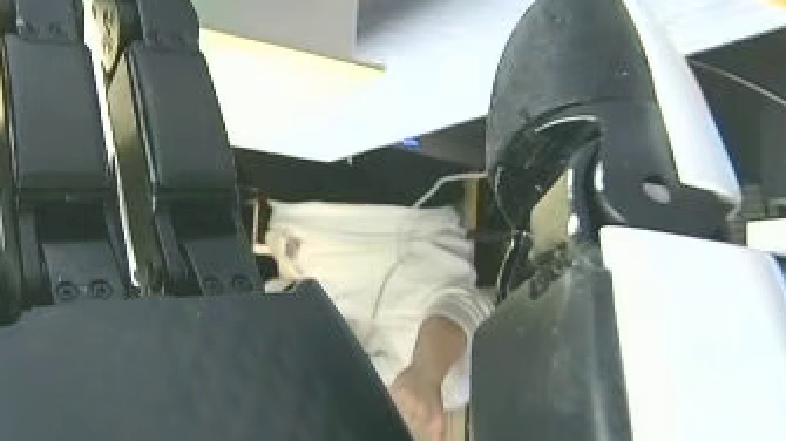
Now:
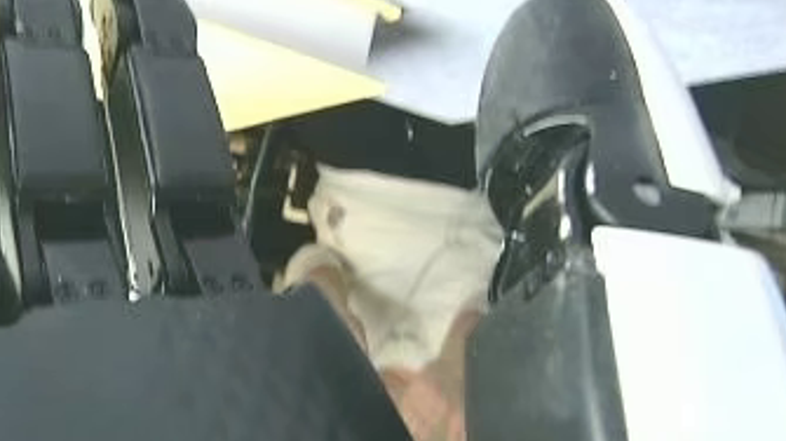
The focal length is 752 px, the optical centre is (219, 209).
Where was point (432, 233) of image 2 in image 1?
[386, 250]
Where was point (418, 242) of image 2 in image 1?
[374, 261]
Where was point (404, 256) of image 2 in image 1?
[363, 276]
